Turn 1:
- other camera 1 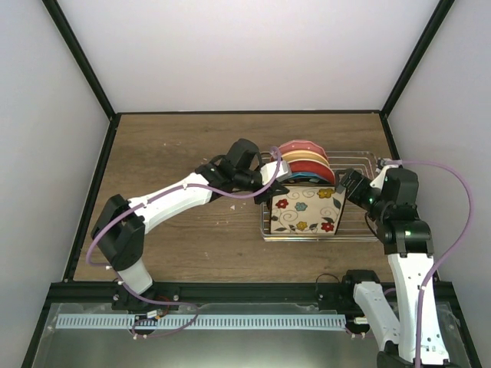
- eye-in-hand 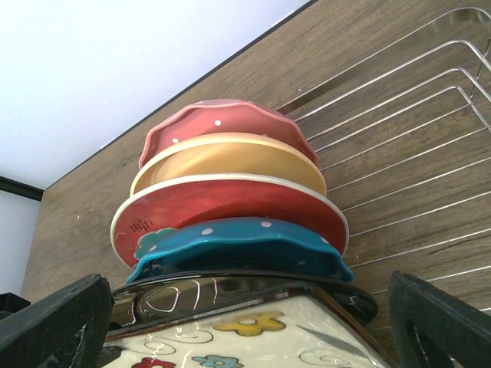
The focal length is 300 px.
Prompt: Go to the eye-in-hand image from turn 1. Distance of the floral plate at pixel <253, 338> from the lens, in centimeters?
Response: ~18.7 cm

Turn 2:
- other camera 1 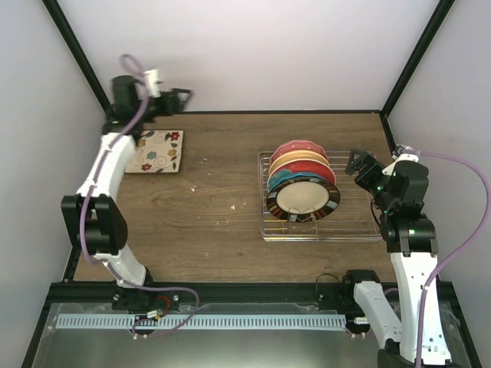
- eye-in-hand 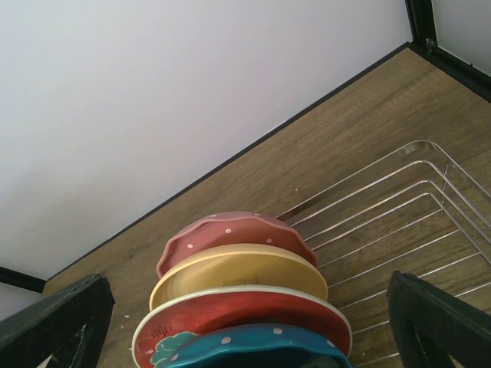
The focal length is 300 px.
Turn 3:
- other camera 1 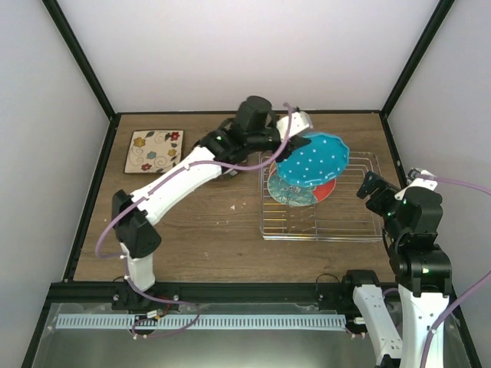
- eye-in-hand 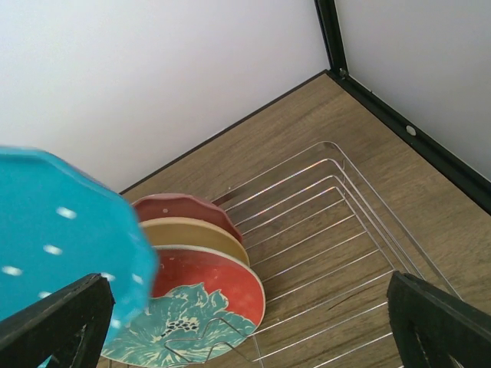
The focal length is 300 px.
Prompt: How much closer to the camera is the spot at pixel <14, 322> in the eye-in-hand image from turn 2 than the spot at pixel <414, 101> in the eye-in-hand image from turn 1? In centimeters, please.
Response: 29.4 cm

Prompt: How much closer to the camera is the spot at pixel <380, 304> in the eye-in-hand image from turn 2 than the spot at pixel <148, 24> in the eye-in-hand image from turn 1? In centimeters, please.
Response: 18.3 cm

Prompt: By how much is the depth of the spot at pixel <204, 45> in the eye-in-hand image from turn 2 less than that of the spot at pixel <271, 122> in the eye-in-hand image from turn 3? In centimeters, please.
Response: 12.7 cm

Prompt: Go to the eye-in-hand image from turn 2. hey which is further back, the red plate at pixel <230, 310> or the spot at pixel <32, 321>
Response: The red plate at pixel <230, 310>

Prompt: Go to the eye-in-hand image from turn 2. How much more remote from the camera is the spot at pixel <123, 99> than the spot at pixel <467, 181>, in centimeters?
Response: ~19.3 cm

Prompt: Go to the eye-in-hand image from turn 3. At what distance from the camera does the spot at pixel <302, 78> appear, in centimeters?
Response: ~71.1 cm

